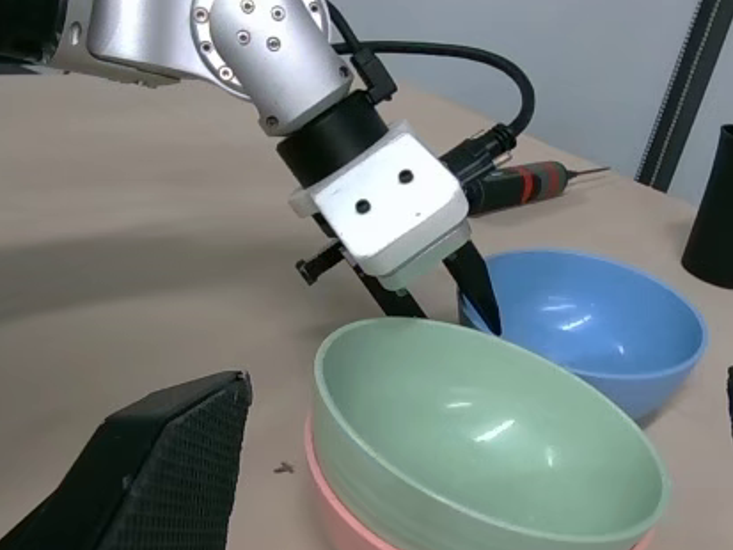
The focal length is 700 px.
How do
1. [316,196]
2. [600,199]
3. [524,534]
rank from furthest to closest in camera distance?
1. [600,199]
2. [316,196]
3. [524,534]

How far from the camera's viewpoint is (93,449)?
0.240 ft

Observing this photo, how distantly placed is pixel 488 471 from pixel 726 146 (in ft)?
1.205

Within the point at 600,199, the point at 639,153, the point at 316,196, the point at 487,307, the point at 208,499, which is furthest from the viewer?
the point at 639,153

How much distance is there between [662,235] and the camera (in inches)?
24.94

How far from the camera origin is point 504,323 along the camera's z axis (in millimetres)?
401

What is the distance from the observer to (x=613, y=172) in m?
0.780

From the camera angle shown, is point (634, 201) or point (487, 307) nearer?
point (487, 307)

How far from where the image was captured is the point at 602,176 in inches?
30.10

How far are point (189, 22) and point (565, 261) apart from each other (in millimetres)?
241

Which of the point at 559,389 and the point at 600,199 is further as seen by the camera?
the point at 600,199

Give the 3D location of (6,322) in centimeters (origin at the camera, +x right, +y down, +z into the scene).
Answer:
(-18.3, 2.5, 37.1)

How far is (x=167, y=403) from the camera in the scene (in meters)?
0.083

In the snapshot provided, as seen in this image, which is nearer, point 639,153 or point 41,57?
point 41,57

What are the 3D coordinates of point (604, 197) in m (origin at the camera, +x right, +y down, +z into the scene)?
(0.240, -0.078, 0.696)

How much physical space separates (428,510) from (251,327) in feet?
0.697

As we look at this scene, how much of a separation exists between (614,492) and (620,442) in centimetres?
2.3

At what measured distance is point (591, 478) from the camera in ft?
0.911

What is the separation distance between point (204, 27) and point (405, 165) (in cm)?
10.3

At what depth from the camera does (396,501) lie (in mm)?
210

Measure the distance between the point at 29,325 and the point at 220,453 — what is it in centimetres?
31.9

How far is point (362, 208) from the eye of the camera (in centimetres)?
28.6

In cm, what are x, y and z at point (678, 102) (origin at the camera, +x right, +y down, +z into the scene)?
(40.6, -22.6, 89.2)
